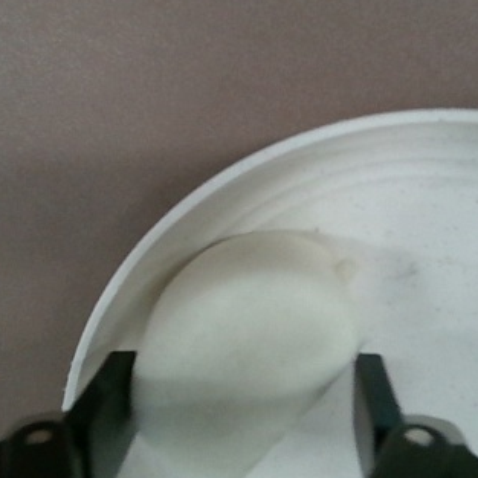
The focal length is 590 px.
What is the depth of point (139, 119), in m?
0.169
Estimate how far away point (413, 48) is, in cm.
16.0
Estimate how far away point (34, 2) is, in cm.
16.5
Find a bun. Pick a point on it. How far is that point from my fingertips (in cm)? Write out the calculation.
Where the fingertips would meet: at (244, 404), depth ≈ 16.4 cm
Bun: at (245, 352), depth ≈ 13.9 cm
Forward = object depth - fingertip depth = 13.9 - 16.4 = -2.5 cm
Right of the fingertips ≈ 0.2 cm
Down from the fingertips ≈ -2.2 cm
Total distance = sqrt(forward^2 + right^2 + down^2) = sqrt((-2.5)^2 + 0.2^2 + (-2.2)^2) = 3.3 cm
